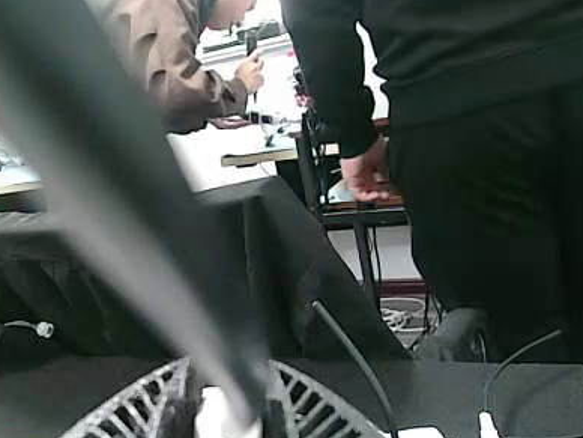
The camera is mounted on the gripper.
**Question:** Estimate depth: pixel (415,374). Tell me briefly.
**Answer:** Close to 58.5 cm.

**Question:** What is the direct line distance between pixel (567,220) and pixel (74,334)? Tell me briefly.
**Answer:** Straight line: 60.2 cm.

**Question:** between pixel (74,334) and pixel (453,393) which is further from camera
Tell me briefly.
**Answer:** Pixel (74,334), by depth.

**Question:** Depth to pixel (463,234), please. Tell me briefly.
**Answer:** Estimated at 85.4 cm.

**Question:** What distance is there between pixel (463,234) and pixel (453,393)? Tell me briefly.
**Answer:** Somewhere around 34.1 cm.

